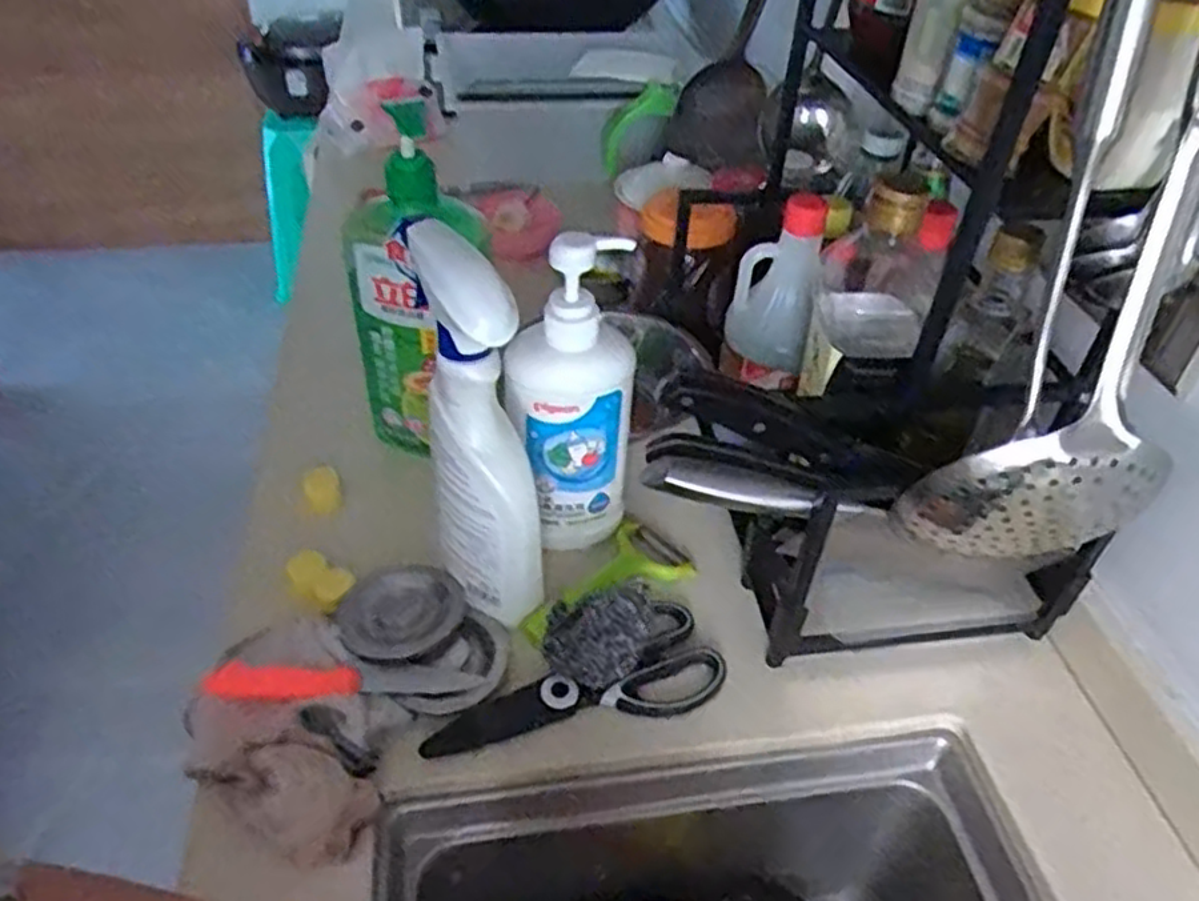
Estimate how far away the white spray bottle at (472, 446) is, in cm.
54.3
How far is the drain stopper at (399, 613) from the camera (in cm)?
58.3
